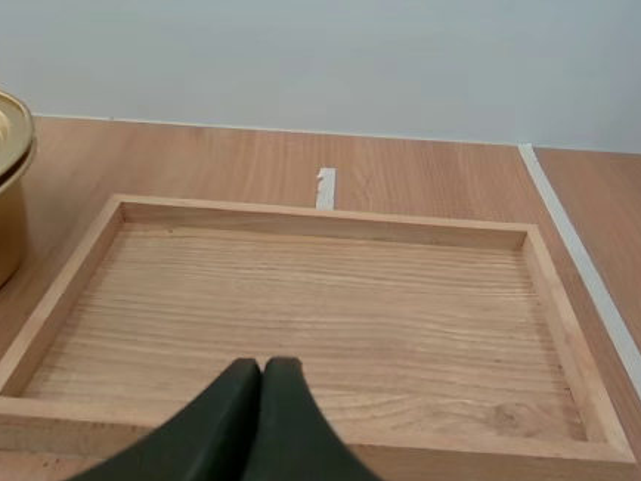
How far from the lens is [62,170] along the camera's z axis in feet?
1.382

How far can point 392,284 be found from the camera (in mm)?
320

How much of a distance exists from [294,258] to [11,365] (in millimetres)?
153

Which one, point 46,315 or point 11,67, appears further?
point 11,67

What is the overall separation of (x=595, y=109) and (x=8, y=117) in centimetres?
42.4

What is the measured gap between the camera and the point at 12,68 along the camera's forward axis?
467 mm

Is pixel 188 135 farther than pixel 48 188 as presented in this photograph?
Yes

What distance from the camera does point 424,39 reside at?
0.433 metres

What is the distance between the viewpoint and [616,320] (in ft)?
1.031

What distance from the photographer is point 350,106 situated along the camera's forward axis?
470 mm

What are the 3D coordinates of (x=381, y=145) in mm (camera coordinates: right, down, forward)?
(51, -79, 471)

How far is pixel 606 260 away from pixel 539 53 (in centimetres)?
17.4

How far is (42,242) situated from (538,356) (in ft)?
0.958

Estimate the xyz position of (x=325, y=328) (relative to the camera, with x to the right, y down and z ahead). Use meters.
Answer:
(0.003, 0.044, 0.291)

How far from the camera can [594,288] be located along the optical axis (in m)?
0.336

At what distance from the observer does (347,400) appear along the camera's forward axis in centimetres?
25.6

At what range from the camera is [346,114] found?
474 millimetres

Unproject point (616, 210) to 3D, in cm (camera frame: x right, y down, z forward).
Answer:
(21.3, -2.2, 40.5)

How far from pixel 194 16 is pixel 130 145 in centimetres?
11.1

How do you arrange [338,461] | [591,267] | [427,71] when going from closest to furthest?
[338,461], [591,267], [427,71]

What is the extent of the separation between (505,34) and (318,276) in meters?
0.249

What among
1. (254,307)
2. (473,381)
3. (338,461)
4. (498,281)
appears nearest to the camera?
(338,461)

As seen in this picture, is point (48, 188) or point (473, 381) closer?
point (473, 381)
